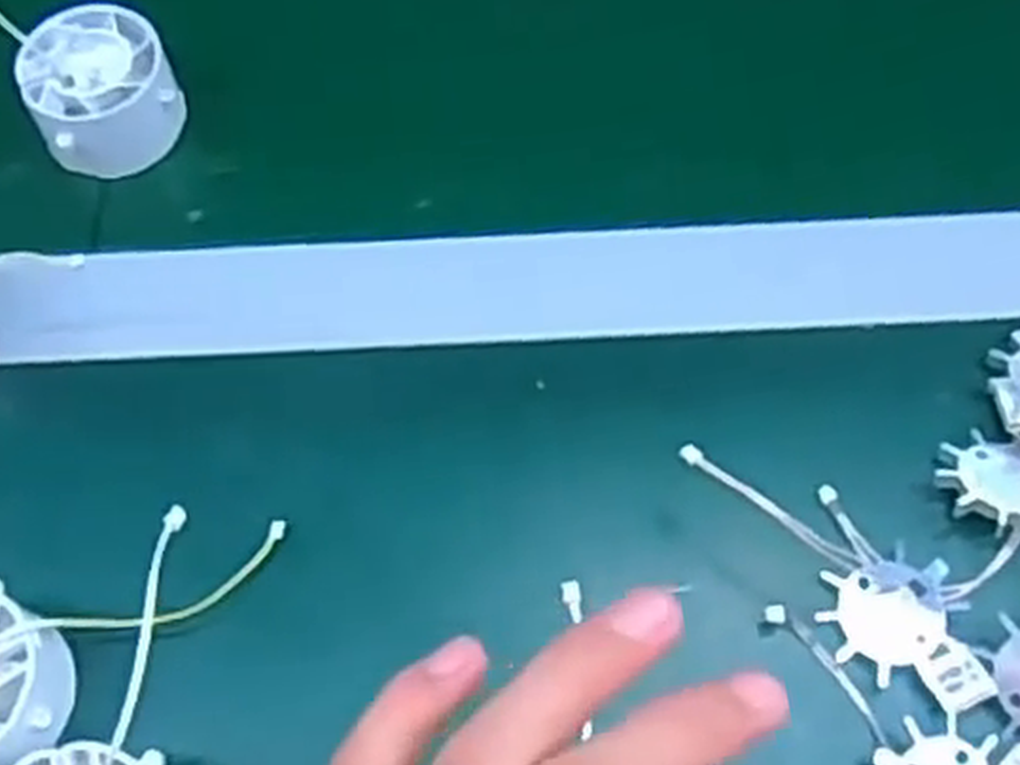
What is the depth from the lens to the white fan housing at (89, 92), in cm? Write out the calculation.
Edge pixels: (59, 12), (140, 174)
Real size across the view ≈ 6.4 cm
Apparent size = sqrt((140 - 59)^2 + (174 - 12)^2) = 181 px
Focal length ≈ 1300 px
Depth = focal length * real size / apparent size = 1300 * 6.4 / 181 = 46.0 cm
